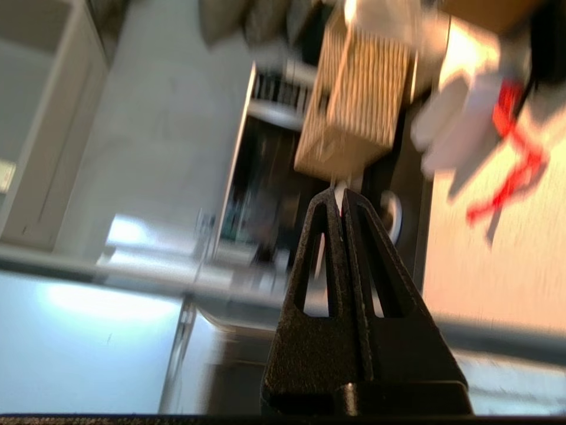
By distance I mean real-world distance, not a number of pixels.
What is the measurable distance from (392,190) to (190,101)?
3.282ft

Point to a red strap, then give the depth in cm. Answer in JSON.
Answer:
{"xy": [532, 162], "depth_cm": 41.6}

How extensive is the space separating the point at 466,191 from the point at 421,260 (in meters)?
0.13

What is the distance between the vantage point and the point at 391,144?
74.5cm

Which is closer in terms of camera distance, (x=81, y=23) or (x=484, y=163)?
(x=484, y=163)

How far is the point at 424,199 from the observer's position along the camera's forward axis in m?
0.61

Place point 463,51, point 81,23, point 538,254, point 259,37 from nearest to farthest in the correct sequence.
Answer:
point 538,254 < point 463,51 < point 81,23 < point 259,37

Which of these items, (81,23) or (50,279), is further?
(81,23)

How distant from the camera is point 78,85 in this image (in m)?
1.18

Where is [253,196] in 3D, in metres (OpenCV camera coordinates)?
(-0.079, -0.043, 1.041)

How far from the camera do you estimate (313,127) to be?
36.91 inches

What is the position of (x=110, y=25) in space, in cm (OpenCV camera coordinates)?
(-61.7, -67.3, 140.4)

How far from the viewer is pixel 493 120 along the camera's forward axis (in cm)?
48.2

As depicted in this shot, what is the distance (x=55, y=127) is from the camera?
1114 millimetres

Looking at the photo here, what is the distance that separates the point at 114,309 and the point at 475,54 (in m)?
0.70

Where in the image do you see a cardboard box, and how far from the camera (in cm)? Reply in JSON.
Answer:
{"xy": [354, 118], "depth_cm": 73.7}

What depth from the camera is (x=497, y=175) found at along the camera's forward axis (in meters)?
0.47

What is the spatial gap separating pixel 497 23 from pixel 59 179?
4.049 ft

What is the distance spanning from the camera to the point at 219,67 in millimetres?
1506
